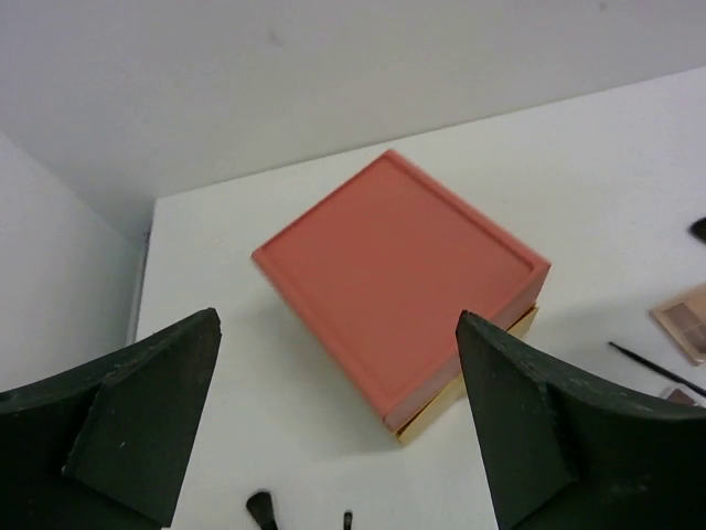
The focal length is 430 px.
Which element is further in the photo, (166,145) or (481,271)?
(166,145)

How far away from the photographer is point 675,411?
63 millimetres

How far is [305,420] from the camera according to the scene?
47.0 centimetres

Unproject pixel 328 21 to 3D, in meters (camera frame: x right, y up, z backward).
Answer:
(-0.034, 0.289, -0.509)

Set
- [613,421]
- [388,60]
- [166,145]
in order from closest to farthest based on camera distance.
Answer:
[613,421]
[388,60]
[166,145]

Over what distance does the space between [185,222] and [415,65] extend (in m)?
0.400

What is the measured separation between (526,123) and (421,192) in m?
0.312

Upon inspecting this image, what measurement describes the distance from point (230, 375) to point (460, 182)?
1.279 feet

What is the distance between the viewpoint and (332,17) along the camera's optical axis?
1.656 feet

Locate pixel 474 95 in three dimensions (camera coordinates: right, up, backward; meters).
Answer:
(0.170, 0.246, -0.622)

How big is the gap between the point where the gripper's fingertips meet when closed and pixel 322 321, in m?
0.219

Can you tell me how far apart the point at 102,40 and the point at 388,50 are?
33.8 cm

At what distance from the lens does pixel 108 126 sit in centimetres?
58.4

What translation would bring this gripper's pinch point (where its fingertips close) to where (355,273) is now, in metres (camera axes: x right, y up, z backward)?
(0.006, 0.012, -0.234)

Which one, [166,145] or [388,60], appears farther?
[166,145]

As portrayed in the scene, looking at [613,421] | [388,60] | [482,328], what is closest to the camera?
[613,421]

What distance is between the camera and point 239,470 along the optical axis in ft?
1.496

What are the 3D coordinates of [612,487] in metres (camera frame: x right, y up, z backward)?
(0.038, -0.033, -0.064)

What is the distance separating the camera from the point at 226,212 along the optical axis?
25.52 inches

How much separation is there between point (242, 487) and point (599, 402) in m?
0.460

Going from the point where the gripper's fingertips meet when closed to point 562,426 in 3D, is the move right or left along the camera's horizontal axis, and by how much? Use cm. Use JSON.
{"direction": "right", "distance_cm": 4.4}

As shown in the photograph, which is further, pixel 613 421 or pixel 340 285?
pixel 340 285

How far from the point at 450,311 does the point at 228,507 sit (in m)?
0.309

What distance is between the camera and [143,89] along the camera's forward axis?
54.8 centimetres

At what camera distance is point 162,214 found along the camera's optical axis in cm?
67.2

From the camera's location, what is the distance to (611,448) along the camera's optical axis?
62 mm

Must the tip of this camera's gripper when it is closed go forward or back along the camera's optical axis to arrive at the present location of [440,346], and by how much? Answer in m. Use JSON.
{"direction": "forward", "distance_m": 0.185}
